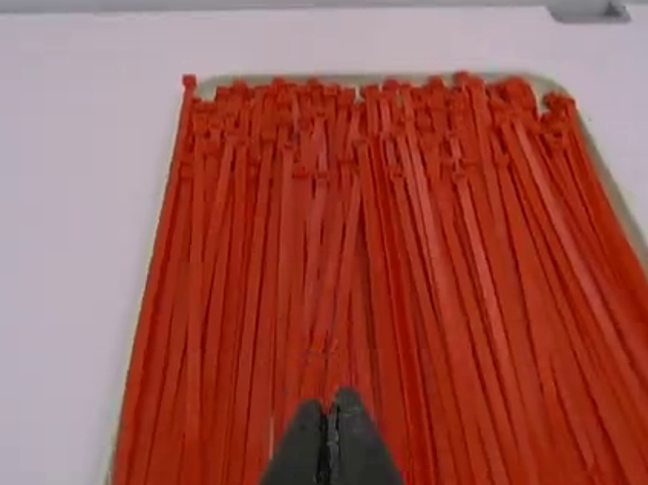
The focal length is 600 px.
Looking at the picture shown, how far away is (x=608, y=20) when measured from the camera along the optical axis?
49.1 cm

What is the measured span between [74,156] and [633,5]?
1.555 feet

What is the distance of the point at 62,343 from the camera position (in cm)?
28.3

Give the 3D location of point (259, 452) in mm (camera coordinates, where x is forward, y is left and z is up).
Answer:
(248, 26, -85)

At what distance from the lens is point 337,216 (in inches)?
12.87

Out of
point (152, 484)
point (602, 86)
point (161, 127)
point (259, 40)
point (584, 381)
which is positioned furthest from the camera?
point (259, 40)

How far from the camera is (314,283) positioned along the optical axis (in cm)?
30.0

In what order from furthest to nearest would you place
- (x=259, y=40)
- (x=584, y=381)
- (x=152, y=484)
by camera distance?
(x=259, y=40), (x=584, y=381), (x=152, y=484)

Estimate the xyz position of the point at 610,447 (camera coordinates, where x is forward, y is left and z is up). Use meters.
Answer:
(0.250, -0.119, -0.085)

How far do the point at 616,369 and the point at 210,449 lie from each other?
0.181 m

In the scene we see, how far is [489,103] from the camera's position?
389 mm

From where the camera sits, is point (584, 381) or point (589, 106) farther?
point (589, 106)

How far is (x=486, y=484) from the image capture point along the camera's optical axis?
0.240 meters

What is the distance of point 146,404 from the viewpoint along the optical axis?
0.849ft

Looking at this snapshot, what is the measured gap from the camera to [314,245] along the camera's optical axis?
0.314 meters

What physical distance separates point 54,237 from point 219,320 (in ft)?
0.369

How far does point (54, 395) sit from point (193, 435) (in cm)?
6.8

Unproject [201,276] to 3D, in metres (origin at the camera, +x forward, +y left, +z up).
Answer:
(0.301, 0.061, -0.016)

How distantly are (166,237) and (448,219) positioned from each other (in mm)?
151

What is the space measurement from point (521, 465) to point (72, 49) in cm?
41.4

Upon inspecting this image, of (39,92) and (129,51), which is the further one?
(129,51)

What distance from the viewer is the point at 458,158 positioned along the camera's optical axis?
355 millimetres
